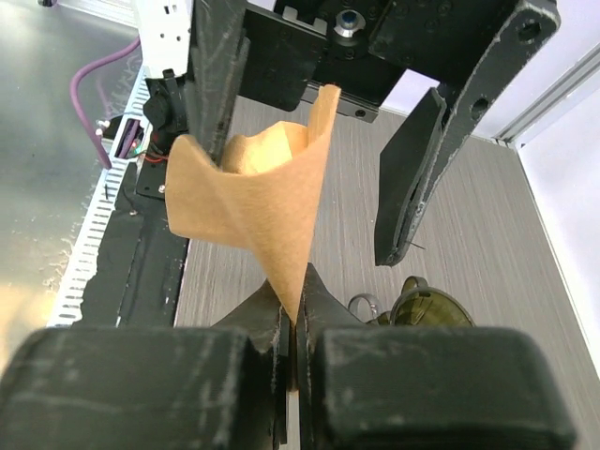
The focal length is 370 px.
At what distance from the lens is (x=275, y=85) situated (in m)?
0.188

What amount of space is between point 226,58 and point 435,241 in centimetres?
58.2

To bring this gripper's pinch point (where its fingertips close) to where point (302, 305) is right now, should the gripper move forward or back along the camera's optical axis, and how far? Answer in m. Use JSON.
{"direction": "back", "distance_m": 0.053}

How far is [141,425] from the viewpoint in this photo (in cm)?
2.9

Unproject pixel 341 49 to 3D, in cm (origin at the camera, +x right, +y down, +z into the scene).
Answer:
(2.0, -8.6, 18.0)

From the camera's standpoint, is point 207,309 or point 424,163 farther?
point 207,309

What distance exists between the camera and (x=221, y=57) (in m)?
0.137

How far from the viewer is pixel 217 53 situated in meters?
0.137

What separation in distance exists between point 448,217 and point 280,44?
0.598m

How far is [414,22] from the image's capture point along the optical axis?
0.154 metres

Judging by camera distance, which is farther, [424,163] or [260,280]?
[260,280]

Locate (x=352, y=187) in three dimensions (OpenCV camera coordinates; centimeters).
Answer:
(9.0, -6.4, 64.4)

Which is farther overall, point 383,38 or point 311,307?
point 383,38

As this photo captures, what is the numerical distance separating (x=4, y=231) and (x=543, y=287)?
33.42 inches

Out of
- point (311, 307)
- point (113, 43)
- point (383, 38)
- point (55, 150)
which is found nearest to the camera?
point (311, 307)

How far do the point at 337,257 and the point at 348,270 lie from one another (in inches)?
0.99

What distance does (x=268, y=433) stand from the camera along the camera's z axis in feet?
0.199

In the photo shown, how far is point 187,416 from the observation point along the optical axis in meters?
0.030

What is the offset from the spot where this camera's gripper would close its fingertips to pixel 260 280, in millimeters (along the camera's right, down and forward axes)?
(-54, 59, 353)

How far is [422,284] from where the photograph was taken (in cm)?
38.3

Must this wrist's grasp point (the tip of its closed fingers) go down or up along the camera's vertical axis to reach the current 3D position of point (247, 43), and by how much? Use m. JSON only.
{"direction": "up", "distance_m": 0.091}

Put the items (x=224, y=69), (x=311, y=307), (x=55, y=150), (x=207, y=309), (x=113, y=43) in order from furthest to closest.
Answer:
(x=113, y=43) → (x=55, y=150) → (x=207, y=309) → (x=224, y=69) → (x=311, y=307)

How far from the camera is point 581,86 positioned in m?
0.770

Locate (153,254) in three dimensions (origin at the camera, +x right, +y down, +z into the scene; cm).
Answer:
(-19.0, 3.8, 46.9)

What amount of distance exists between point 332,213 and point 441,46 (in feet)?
1.455

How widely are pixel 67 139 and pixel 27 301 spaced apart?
0.232 metres

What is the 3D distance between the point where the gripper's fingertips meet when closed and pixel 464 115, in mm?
98
